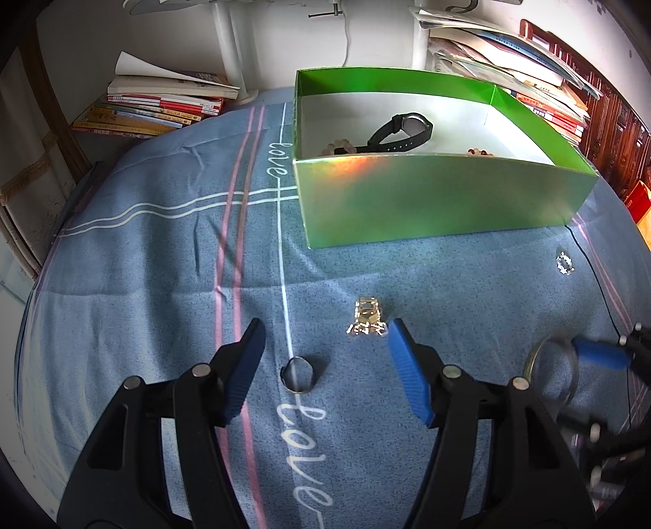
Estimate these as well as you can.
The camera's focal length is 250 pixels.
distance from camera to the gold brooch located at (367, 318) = 12.9 centimeters
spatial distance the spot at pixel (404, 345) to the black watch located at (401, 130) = 24.6 centimeters
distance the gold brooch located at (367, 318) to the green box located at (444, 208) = 8.5 centimeters
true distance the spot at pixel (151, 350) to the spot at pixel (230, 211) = 12.9 centimeters
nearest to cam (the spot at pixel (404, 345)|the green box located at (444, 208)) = the spot at pixel (404, 345)
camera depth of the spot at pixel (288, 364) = 12.9 centimeters
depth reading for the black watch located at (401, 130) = 25.0 centimeters
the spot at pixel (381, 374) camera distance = 12.4 centimeters
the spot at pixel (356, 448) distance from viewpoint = 10.1 centimeters
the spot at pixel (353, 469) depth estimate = 9.4 centimeters
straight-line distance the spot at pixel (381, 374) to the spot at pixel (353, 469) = 5.6 centimeters
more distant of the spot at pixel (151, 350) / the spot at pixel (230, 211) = the spot at pixel (230, 211)
